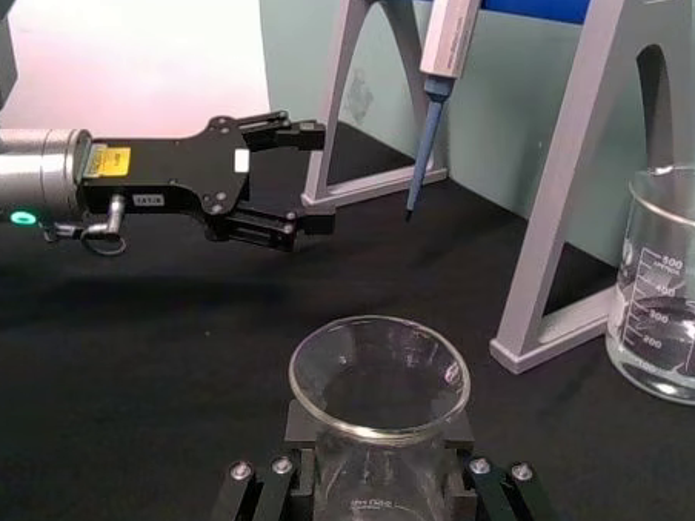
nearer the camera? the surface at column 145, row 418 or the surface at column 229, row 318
surface at column 145, row 418
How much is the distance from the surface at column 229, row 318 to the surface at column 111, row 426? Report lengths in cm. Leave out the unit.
11.6
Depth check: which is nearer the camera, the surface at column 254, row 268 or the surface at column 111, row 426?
surface at column 111, row 426
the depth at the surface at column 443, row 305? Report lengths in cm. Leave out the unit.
45.1
